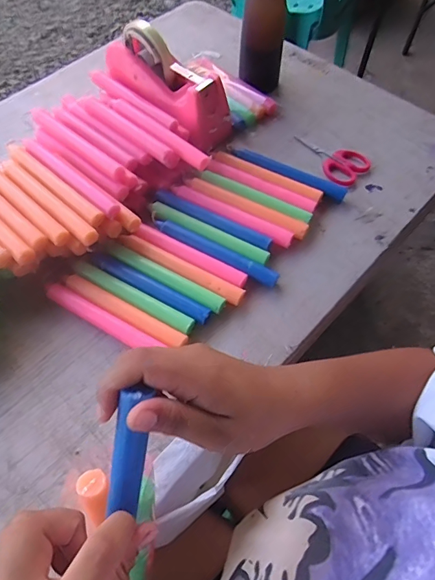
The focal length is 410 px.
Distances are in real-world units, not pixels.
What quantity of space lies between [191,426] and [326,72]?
632 millimetres

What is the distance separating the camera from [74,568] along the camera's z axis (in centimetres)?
18.9

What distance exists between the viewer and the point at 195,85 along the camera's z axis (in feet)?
1.657

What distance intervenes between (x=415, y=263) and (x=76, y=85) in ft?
3.798

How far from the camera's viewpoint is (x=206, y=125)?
1.756 ft

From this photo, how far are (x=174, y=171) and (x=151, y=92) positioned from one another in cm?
11.4

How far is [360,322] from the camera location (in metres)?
1.235

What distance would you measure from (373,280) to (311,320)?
35.19 inches

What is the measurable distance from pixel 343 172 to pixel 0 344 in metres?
0.469

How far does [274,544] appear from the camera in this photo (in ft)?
1.228

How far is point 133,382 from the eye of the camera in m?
0.223

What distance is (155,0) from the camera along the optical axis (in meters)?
2.014

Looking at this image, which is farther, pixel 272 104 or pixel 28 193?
pixel 272 104

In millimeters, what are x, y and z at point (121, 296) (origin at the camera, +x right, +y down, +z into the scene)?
(-106, 7, 449)

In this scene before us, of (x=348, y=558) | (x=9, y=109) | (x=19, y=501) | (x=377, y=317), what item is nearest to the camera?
(x=348, y=558)

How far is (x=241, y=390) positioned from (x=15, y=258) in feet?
0.980

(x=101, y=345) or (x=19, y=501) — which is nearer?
(x=19, y=501)

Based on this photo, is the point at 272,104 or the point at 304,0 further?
the point at 304,0

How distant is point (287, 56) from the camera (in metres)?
0.671

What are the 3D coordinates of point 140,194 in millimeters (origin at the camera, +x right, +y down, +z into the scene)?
(-97, -121, 516)

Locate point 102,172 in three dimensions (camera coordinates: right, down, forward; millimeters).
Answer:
(-135, -138, 478)

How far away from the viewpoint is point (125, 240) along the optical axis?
0.482 m

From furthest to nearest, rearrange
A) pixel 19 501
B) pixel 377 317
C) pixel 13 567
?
pixel 377 317
pixel 19 501
pixel 13 567
